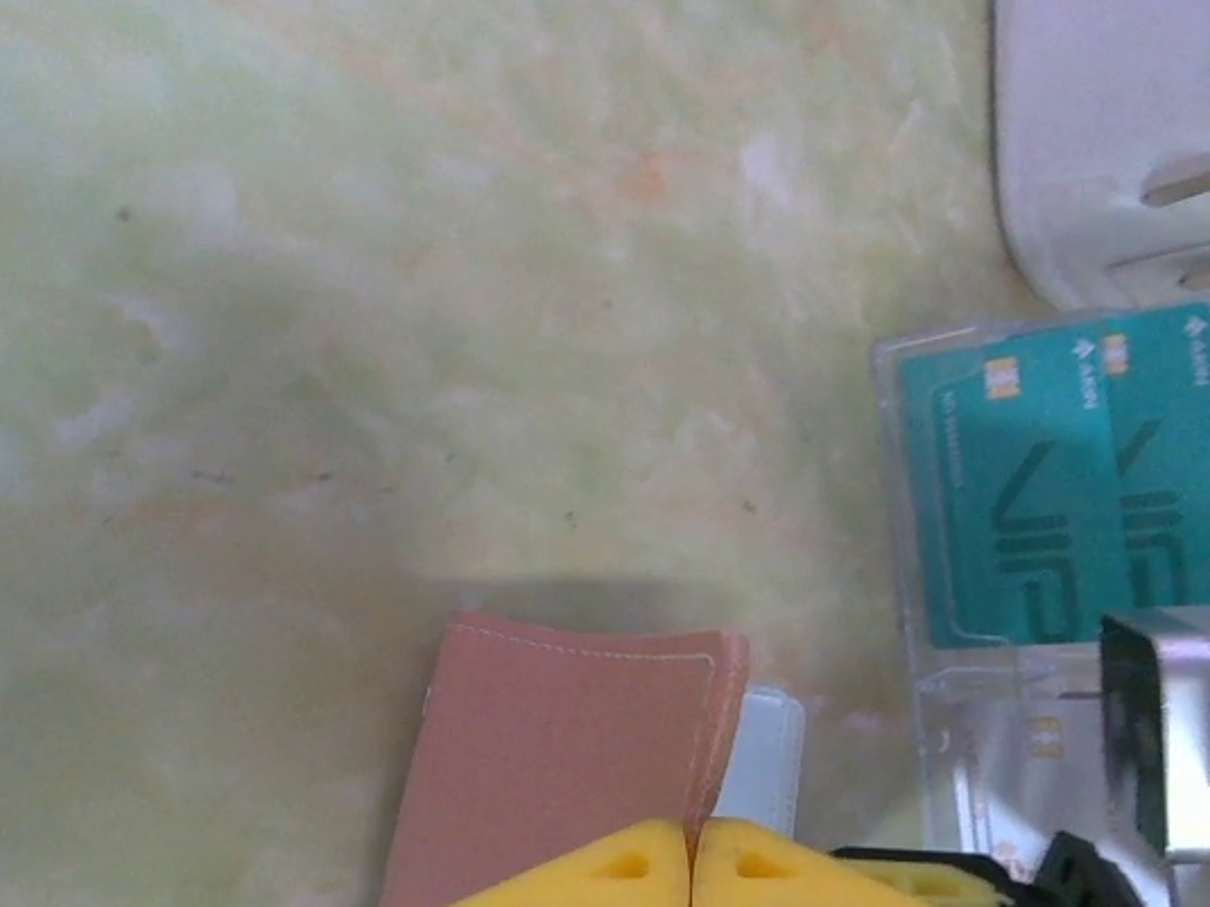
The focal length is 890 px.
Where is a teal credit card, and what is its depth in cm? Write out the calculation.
Location: (1009, 433)
Edges: (999, 345), (1033, 642)
Size in the image = sqrt((1033 - 999)**2 + (642 - 345)**2) = 299 px
Real size ~ 8.4 cm
Distance from the camera = focal length * real size / size in the image = 890 * 8.4 / 299 = 25.0 cm
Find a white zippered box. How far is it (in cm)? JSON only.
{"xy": [1202, 141], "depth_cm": 26.1}
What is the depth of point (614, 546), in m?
0.189
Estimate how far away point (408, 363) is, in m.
0.160
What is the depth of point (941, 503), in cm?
25.5
